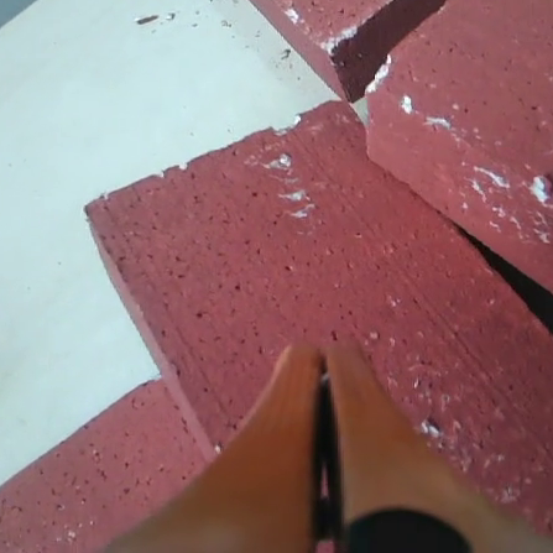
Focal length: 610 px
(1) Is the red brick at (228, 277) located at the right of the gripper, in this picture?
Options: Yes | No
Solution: No
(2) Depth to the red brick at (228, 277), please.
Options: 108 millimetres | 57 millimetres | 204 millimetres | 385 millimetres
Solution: 204 millimetres
